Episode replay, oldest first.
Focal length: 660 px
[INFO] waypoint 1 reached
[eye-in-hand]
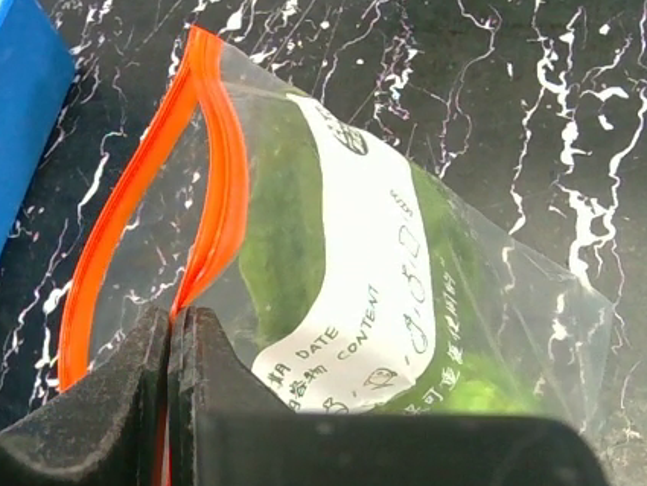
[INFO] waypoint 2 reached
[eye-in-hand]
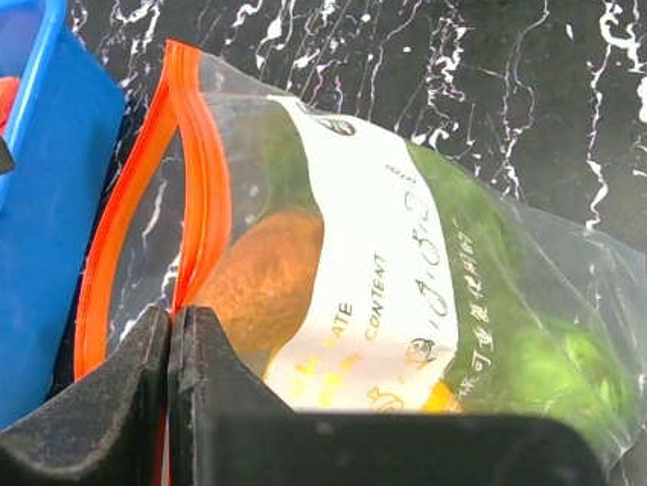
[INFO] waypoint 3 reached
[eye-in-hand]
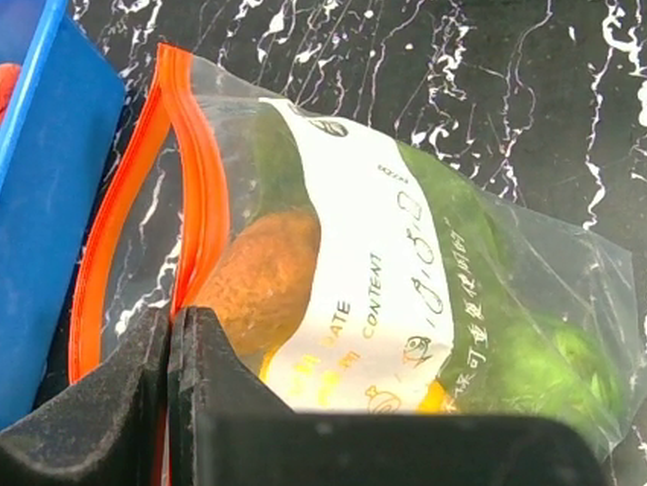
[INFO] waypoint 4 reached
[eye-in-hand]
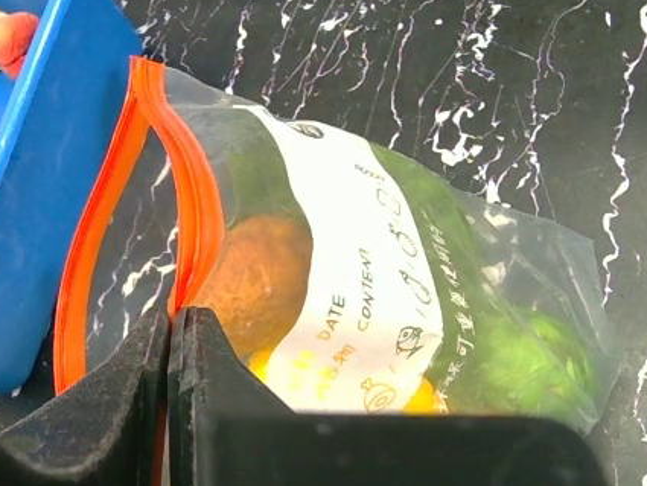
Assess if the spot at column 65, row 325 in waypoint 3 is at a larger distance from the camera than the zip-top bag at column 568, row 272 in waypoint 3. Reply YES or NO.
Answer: YES.
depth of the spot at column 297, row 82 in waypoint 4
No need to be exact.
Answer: 0.50m.
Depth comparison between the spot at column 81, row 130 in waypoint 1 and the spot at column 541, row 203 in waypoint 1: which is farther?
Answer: The spot at column 81, row 130 in waypoint 1.
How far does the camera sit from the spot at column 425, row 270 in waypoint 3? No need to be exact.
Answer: 0.20m.
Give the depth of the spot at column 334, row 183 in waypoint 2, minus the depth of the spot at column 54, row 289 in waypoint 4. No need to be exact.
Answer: -0.31m.
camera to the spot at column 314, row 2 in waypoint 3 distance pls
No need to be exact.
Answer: 0.53m.
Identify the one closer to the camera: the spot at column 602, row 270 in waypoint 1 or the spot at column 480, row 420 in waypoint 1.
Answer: The spot at column 480, row 420 in waypoint 1.
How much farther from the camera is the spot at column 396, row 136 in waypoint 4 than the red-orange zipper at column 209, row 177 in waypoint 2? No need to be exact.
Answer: 0.29m.
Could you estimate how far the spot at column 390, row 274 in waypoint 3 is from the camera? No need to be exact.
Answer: 0.19m.
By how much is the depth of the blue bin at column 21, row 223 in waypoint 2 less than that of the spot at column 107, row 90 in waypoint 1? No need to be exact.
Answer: 0.09m.
